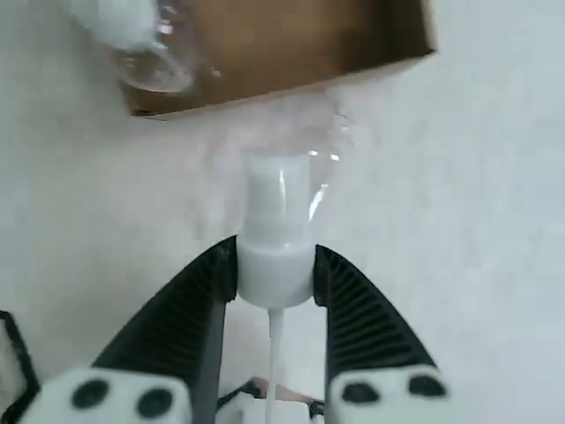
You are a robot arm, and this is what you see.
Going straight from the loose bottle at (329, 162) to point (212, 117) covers 0.077 m.
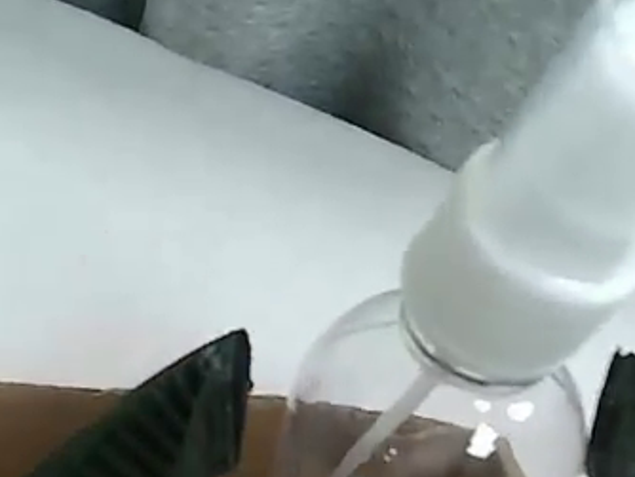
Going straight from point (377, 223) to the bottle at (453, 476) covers 0.198 m.
